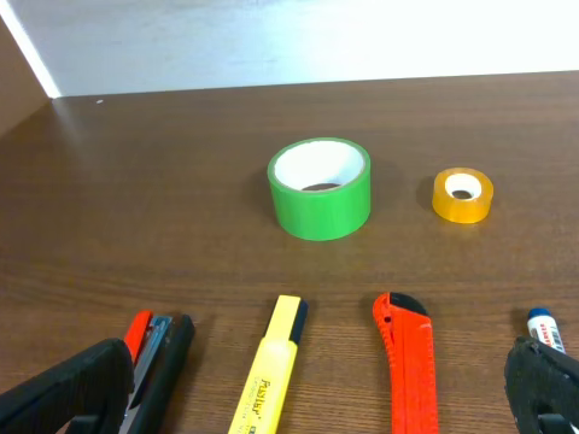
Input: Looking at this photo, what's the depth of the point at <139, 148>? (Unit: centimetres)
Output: I'd say 51.3 cm.
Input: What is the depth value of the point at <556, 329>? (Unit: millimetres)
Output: Approximately 226 mm.
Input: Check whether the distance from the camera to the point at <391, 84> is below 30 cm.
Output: Nope
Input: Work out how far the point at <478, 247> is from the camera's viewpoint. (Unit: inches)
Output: Roughly 11.9 in.
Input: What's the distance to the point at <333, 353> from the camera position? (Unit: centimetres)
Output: About 25.4 cm from the camera.
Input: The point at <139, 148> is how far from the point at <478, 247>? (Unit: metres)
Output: I'd say 0.416 m.
